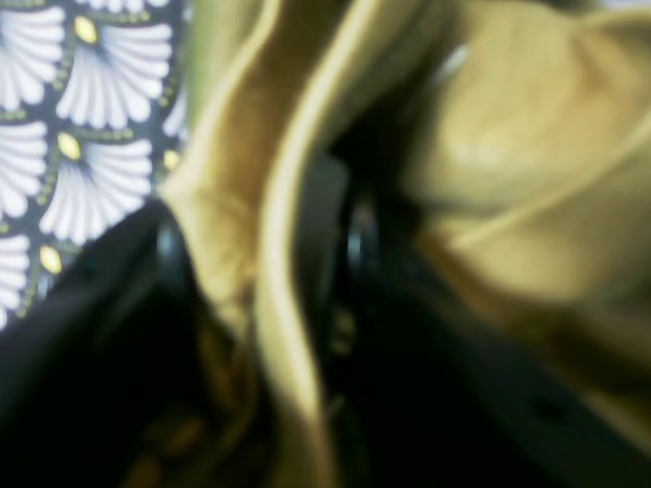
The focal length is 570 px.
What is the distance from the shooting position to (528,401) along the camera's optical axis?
6.8 cm

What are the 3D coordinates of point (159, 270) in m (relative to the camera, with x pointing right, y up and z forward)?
(-0.027, -0.004, 0.089)

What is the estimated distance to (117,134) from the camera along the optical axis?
11.8 centimetres

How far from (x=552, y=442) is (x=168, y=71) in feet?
0.32

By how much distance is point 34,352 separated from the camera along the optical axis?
68 millimetres

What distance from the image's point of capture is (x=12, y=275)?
0.12 m

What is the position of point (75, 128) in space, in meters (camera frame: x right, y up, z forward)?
(-0.055, 0.025, 0.117)

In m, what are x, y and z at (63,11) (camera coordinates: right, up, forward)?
(-0.057, 0.051, 0.116)

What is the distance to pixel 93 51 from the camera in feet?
0.38

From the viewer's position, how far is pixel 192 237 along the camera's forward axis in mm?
95

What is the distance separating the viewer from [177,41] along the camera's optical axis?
118 mm

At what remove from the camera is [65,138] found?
0.12 metres

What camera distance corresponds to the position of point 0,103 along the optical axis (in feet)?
0.38

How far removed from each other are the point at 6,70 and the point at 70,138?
0.02m
